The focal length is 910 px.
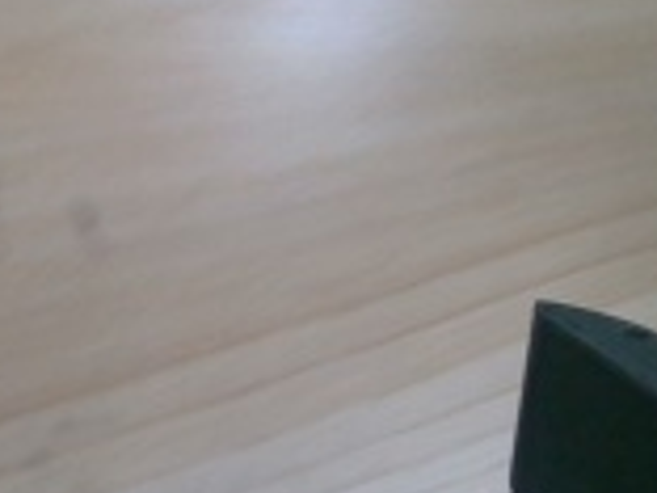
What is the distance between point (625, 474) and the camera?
9.1 cm

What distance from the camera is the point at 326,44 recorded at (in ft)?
0.849

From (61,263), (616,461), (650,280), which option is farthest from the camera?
(650,280)

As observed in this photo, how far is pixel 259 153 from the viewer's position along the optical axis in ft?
0.744

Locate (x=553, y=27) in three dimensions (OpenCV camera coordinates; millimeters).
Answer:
(61, -62, 284)

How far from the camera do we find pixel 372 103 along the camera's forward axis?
0.810 feet

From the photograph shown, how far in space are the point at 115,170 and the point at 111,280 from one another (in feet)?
0.104

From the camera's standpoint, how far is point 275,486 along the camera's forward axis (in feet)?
0.575

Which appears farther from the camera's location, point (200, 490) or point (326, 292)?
point (326, 292)

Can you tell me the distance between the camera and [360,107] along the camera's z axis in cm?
24.5

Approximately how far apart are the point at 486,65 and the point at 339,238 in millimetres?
80

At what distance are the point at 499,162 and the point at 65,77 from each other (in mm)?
111

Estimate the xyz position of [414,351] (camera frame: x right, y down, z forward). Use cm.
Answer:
(1.7, 2.2, 19.9)

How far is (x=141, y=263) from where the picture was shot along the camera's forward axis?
19.9 cm

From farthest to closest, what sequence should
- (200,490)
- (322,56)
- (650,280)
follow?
(322,56) > (650,280) > (200,490)

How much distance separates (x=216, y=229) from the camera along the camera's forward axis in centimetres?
20.9

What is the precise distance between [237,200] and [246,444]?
0.206ft

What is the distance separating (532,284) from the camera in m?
0.217

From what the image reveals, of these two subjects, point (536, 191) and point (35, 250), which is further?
point (536, 191)

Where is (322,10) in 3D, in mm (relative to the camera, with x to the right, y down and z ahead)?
(-3, -67, 269)

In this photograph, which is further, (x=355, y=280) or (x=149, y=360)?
(x=355, y=280)

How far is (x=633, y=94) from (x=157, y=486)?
0.173 meters

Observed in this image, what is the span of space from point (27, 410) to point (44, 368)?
1.0 cm
